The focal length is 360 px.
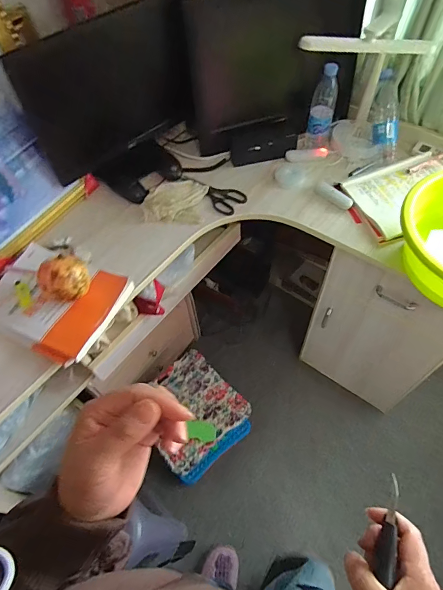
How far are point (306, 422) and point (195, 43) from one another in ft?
4.425

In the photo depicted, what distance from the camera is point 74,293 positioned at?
0.763 meters

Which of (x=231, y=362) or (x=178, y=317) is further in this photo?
(x=231, y=362)

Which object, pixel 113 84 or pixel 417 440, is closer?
pixel 113 84

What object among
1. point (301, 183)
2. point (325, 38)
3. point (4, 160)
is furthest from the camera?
point (301, 183)

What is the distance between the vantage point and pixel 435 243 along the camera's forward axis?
151.1cm

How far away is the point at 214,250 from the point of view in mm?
1082

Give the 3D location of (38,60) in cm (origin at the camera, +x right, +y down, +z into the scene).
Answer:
(-38.1, -48.7, 81.7)

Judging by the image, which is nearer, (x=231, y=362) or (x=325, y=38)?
(x=325, y=38)

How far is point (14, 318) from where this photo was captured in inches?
31.38

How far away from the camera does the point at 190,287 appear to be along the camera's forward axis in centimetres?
106.0

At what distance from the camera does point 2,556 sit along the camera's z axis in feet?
0.631

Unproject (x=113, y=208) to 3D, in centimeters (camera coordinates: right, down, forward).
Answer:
(-29.2, -22.9, 101.5)

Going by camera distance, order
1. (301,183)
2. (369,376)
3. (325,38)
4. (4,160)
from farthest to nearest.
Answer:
1. (369,376)
2. (301,183)
3. (4,160)
4. (325,38)

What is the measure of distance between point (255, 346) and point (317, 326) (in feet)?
1.460

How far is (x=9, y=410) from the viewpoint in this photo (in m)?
0.708

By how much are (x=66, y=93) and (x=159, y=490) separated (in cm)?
120.3

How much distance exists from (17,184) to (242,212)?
0.555 m

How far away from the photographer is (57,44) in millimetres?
828

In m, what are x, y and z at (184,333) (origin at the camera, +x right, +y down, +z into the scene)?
(-0.148, 0.158, 1.451)

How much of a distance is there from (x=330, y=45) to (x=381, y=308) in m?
0.639

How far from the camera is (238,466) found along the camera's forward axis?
135.3 centimetres

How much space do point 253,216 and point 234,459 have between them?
0.933 m
